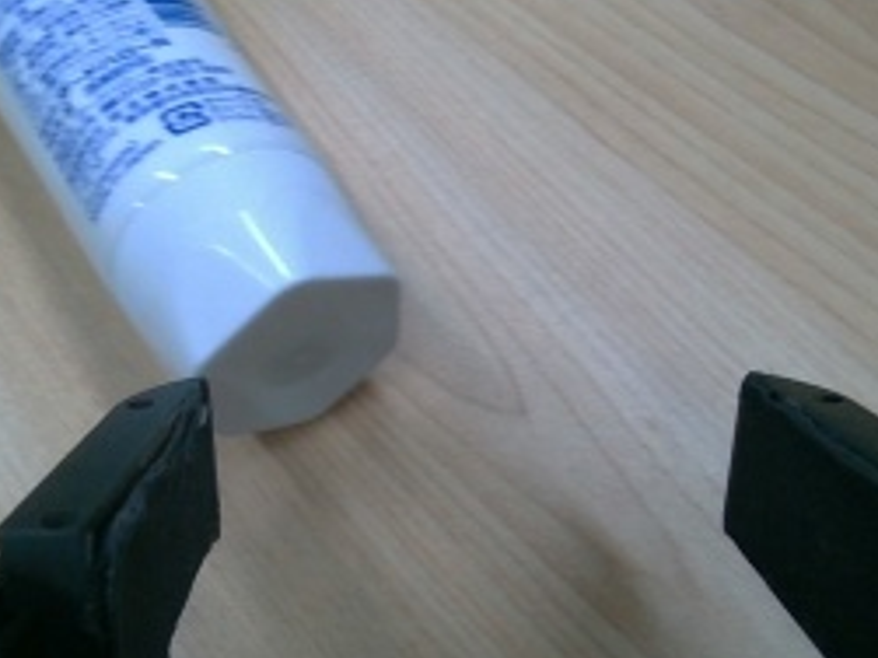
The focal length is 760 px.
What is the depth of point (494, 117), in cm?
16.0
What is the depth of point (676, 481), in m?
0.129
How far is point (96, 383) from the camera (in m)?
0.136
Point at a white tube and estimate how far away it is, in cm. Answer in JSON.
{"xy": [253, 281], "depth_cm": 9.9}
